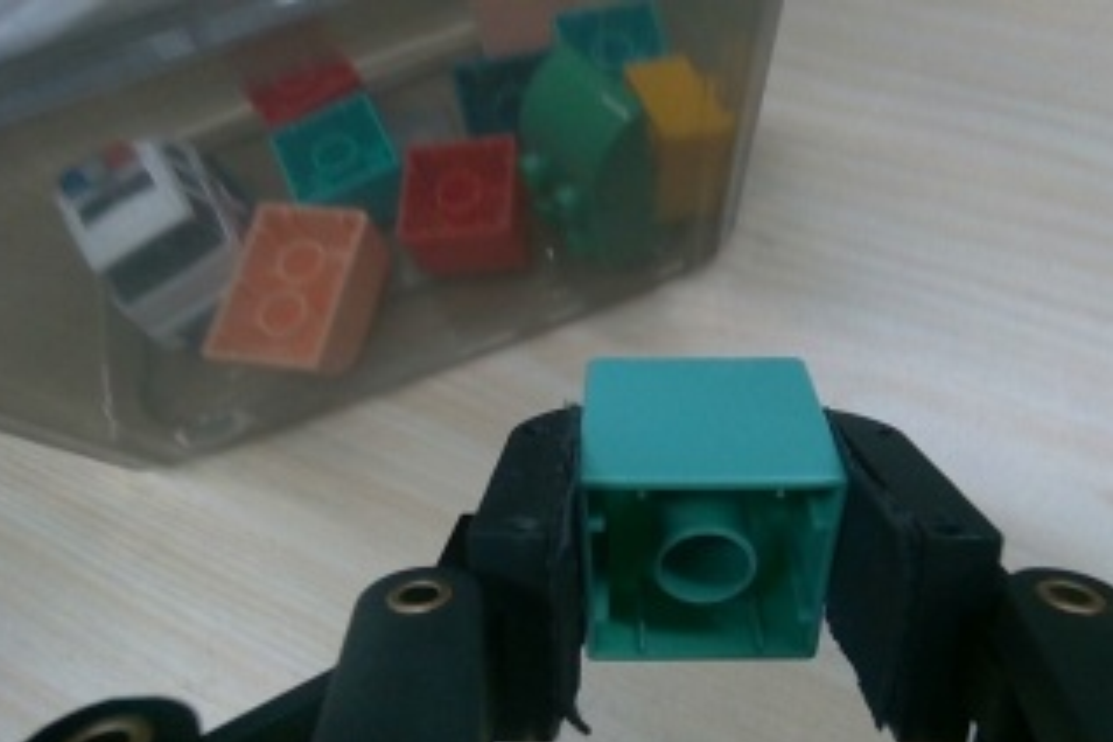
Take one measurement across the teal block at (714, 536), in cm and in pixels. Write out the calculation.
True span ≈ 4.5 cm
Edge pixels: (714, 358), (714, 659)
Span in the image = 659 - 358 = 301 px
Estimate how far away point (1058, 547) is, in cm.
18.5
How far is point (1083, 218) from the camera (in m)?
0.219
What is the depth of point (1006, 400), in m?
0.201
